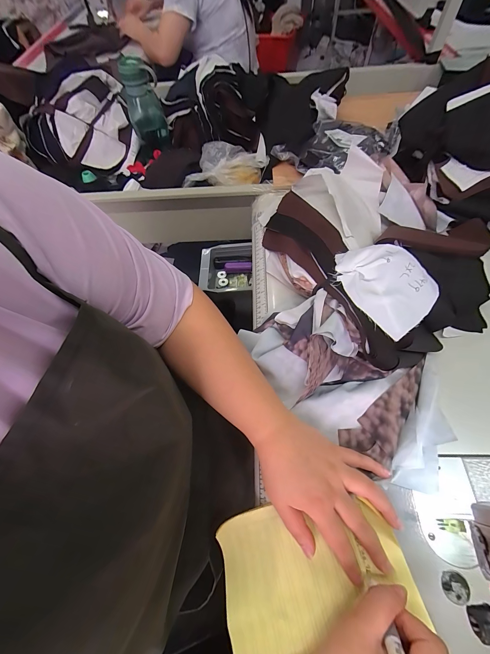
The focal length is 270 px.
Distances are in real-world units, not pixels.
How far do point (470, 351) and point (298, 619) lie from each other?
0.405 metres

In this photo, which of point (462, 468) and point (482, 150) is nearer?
point (462, 468)

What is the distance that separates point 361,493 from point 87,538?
0.818ft

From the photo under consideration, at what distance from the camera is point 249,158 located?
576 millimetres

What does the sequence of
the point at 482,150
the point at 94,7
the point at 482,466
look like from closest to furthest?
the point at 482,466 < the point at 482,150 < the point at 94,7

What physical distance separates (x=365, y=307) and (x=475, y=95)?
417mm

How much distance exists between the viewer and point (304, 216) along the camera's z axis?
0.418m

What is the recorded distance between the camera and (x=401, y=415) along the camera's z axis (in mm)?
317

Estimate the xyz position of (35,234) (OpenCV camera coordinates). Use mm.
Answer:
(-146, -64, 184)

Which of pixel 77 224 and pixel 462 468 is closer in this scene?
pixel 77 224

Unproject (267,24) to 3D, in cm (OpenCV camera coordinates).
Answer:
(16.4, -216.9, 190.6)

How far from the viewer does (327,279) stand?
34.8 cm

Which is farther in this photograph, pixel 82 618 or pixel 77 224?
pixel 77 224

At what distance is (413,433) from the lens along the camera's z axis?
1.014 ft

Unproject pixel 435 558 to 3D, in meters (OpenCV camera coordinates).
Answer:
(0.192, 0.234, 0.269)

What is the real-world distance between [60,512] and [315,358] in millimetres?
258

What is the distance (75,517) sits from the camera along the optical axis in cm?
17.5

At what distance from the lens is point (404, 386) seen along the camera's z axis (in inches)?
12.88

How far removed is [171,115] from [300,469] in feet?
2.982

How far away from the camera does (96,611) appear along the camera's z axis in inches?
6.38

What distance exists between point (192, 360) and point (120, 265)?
129 mm

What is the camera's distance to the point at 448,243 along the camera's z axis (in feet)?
1.224

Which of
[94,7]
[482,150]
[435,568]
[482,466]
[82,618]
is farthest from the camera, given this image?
[94,7]
